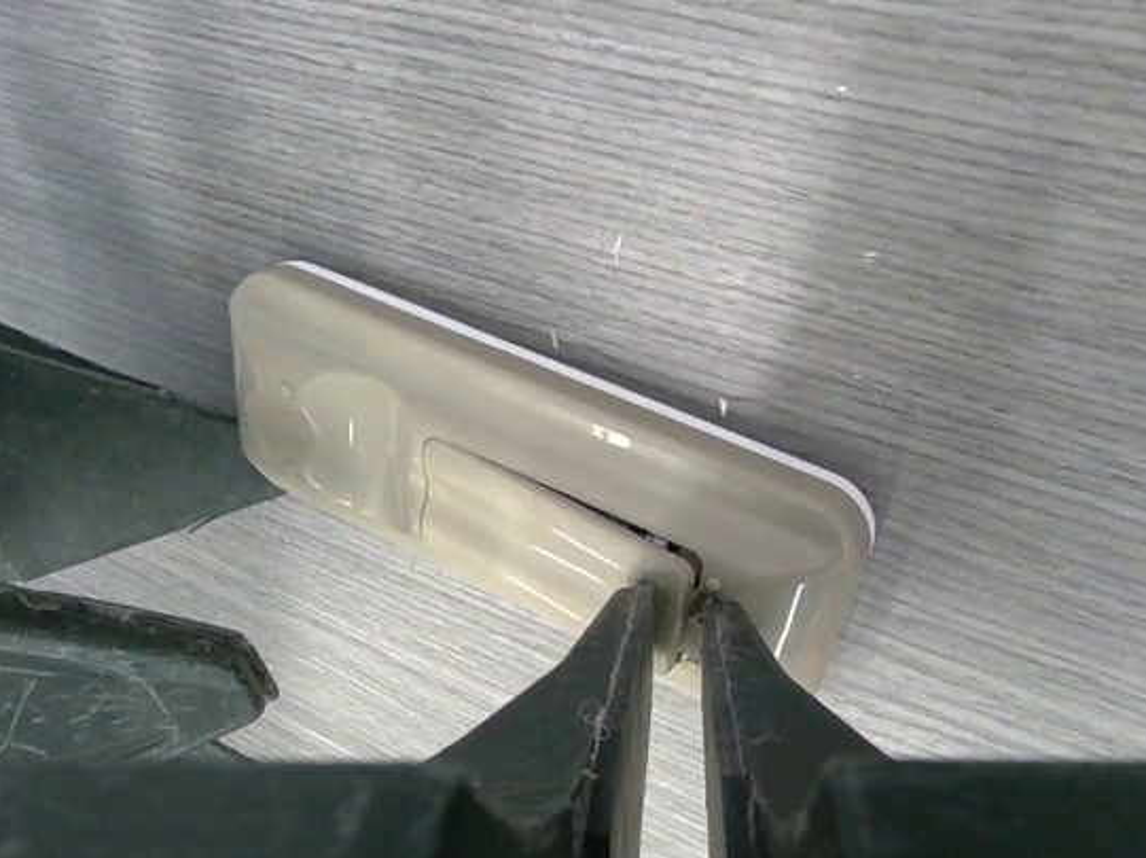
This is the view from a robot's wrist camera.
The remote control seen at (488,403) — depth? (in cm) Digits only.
16.0
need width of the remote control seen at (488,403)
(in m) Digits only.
0.044
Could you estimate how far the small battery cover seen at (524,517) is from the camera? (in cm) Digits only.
16.1
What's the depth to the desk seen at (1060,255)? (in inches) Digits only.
4.9
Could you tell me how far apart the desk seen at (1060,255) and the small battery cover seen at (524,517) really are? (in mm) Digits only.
95
